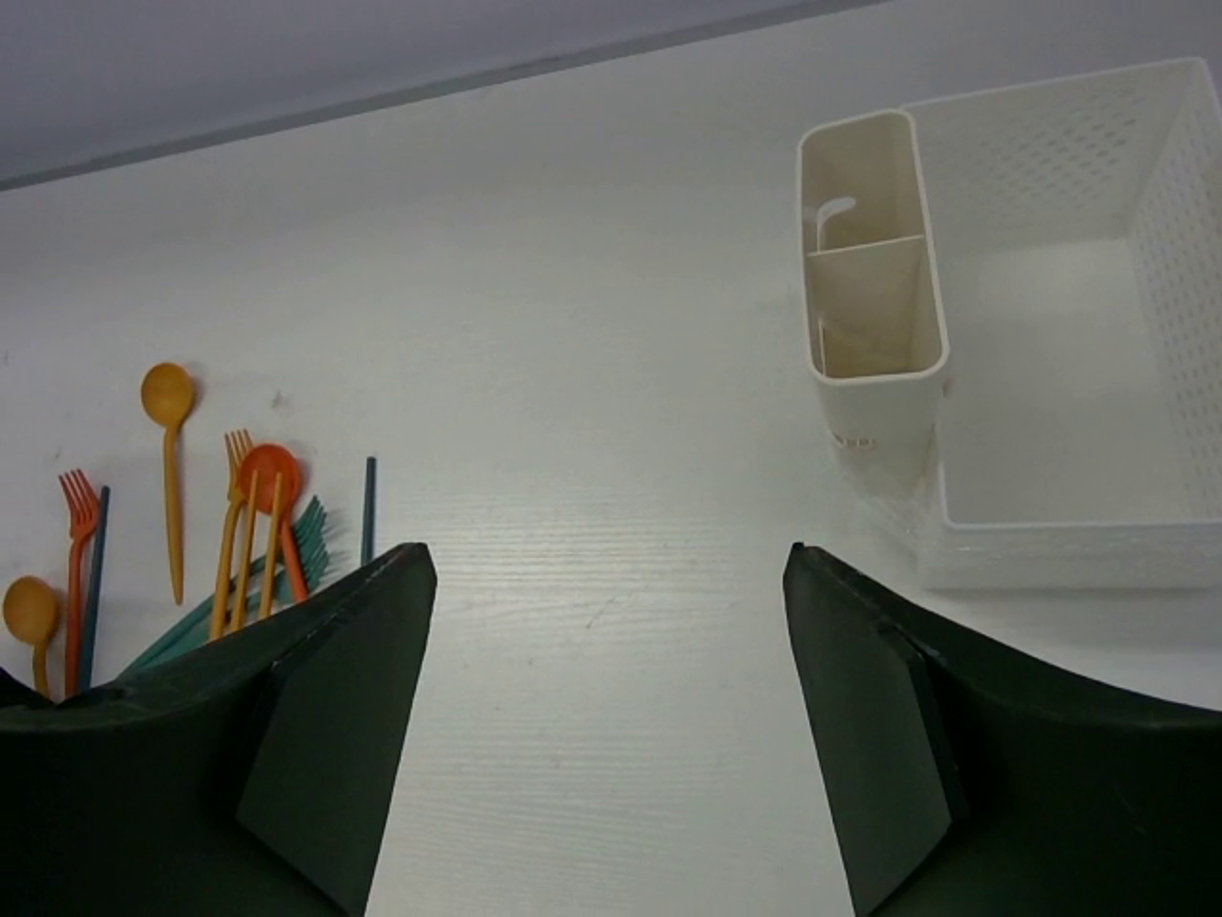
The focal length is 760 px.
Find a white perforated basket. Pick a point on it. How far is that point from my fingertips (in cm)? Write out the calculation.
Where the fingertips would meet: pixel (604, 561), depth: about 14.9 cm
White perforated basket: pixel (1075, 190), depth: about 36.4 cm
Forward = object depth - fingertip depth = 36.4 - 14.9 = 21.5 cm
Right of the fingertips: about 23.1 cm
Down from the fingertips: about -15.1 cm
Straight-line distance = sqrt(forward^2 + right^2 + down^2) = sqrt(21.5^2 + 23.1^2 + (-15.1)^2) = 35.0 cm
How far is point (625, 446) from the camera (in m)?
0.42
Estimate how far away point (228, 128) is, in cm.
65.0
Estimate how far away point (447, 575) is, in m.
0.42
